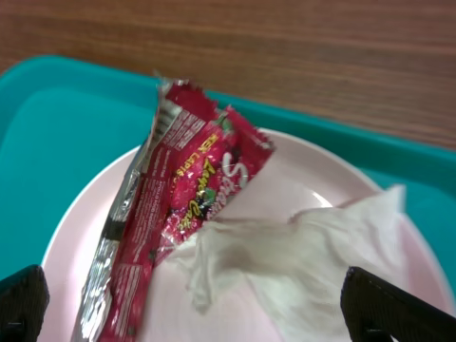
alignment offset from the gripper's centerline to the tray at (66, 112) (centimetres; count right and up as positive): [-8.1, 2.3]
hand lateral shift for the plate at (306, 180) (centimetres; positive means right): 5.2
fingers to the tray at (66, 112) forward along the tool axis (centimetres): 11.9
